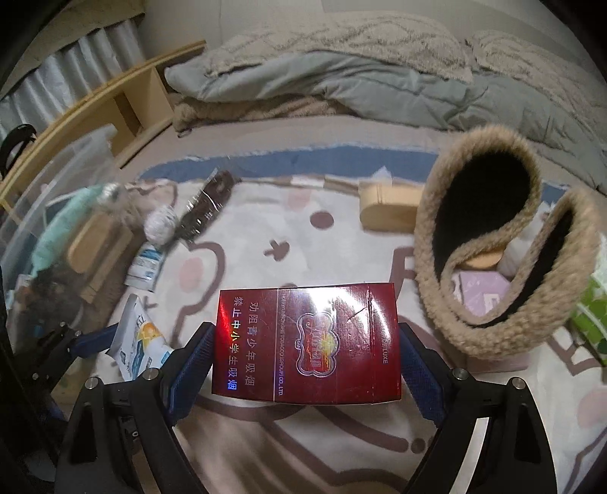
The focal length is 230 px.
### nearer the camera? the spot at column 168, row 278 or the spot at column 402, row 407
That would be the spot at column 402, row 407.

### How far off is the spot at column 247, row 149 from whoever took this picture?
Around 41.3 centimeters.

### Less than 20 centimeters between the lens and the spot at column 257, row 344? True or false?
true

### Could you work out the distance between the spot at column 247, row 149 and the spot at column 471, row 218?
Looks like 40.2 centimeters.

